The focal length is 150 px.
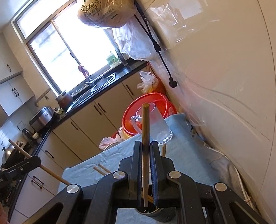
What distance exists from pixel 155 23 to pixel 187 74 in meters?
0.21

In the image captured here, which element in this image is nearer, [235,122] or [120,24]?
[235,122]

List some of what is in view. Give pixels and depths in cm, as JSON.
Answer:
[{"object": "dark holder", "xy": [163, 214], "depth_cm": 28.6}, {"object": "paler chopstick", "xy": [145, 150], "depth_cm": 12.4}]

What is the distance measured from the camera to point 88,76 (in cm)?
181.0

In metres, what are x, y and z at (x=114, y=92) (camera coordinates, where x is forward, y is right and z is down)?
(1.572, -0.255, -0.209)

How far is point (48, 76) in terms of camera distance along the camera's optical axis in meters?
1.98

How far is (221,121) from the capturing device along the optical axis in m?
0.41

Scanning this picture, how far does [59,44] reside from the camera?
182.8 centimetres

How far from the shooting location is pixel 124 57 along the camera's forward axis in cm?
188.2

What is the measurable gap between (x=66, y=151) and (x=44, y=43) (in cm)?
163.5

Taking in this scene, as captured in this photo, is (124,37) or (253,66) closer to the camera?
(253,66)

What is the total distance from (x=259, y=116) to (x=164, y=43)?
42.4cm

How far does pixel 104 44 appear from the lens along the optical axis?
190.4cm

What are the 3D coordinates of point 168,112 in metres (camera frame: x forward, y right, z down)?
(0.867, 0.180, 0.003)

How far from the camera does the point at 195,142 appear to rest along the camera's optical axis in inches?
20.16

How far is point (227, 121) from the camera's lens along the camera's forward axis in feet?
1.17

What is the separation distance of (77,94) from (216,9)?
7.055ft

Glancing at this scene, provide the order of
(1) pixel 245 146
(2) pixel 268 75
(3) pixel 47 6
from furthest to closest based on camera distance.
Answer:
1. (3) pixel 47 6
2. (1) pixel 245 146
3. (2) pixel 268 75
